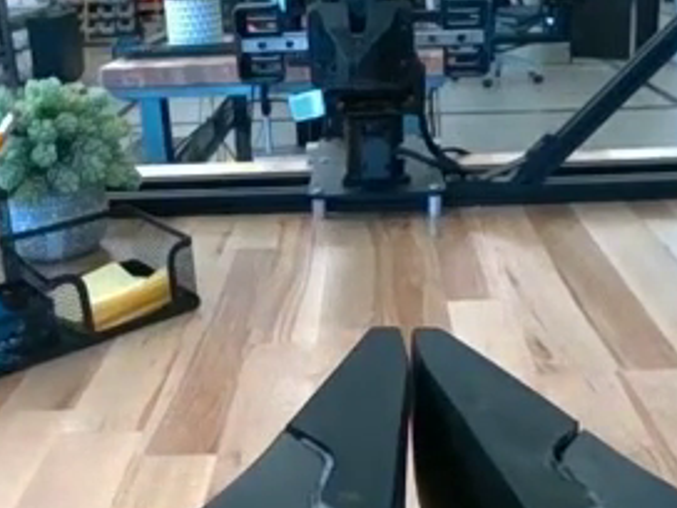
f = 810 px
1. Is the spot at (638,222) less than 1000 mm away from where the picture was taken?
Yes.
2. Nearer to camera: the spot at (70,384), or the spot at (367,449)?
The spot at (367,449).
3. Please estimate how far the spot at (220,349) lies from the spot at (638,222). No need to be exact.
396 mm.
4. How far is the spot at (220,349) from where the picture was taken? No need to be exact.
533 mm.
